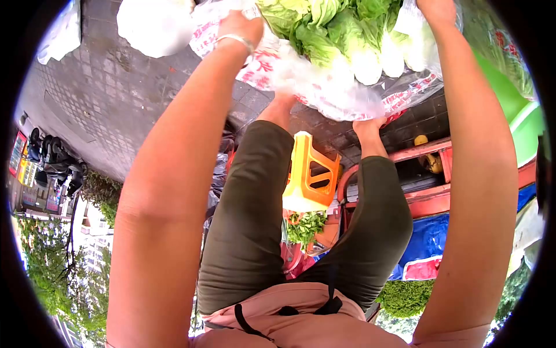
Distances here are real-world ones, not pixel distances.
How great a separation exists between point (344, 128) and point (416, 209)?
441 millimetres

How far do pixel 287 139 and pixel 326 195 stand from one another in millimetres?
457

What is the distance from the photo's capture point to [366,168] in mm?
430

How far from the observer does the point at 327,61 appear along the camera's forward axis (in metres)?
0.377

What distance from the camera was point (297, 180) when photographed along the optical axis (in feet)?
2.378

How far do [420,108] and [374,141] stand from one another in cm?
29.1

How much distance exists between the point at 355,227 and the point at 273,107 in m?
0.347

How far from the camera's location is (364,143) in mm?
521

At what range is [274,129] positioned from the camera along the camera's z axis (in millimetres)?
388

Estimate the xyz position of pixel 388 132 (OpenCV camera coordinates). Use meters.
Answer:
(0.471, -0.187, 0.649)

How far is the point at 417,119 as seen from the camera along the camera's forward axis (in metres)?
0.528

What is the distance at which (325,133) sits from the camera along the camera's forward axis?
2.451 feet

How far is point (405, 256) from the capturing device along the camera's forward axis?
0.447 metres

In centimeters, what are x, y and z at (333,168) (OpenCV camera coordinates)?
(26.3, -3.7, 84.0)

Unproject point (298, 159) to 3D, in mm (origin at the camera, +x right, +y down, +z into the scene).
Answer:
(81, -68, 747)

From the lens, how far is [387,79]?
395mm

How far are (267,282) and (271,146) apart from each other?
0.893 feet

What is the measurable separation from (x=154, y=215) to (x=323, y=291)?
0.316 m
